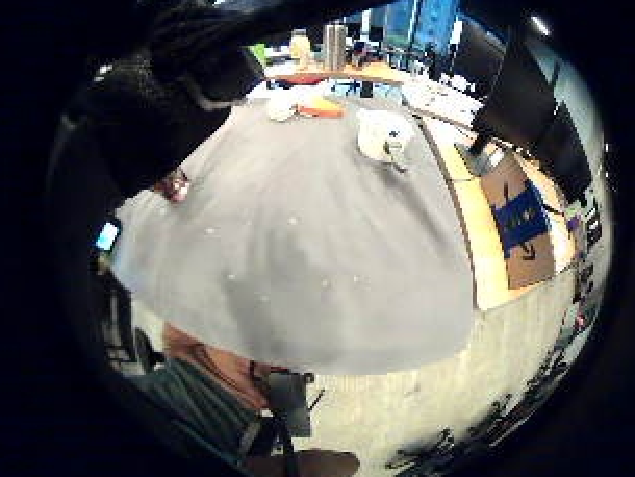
- What is the depth value of pixel (x=348, y=165)?
- 334 mm.
- Is it pixel (x=257, y=165) or pixel (x=223, y=244) that's farther from the camera?
- Pixel (x=257, y=165).
- Between pixel (x=309, y=96) and pixel (x=419, y=261), which is further from where the shot was taken?
- Pixel (x=309, y=96).
- what depth is pixel (x=427, y=171) at
- 320 mm.
- How far is pixel (x=325, y=188) from me, looking through this camera?
- 315 mm.
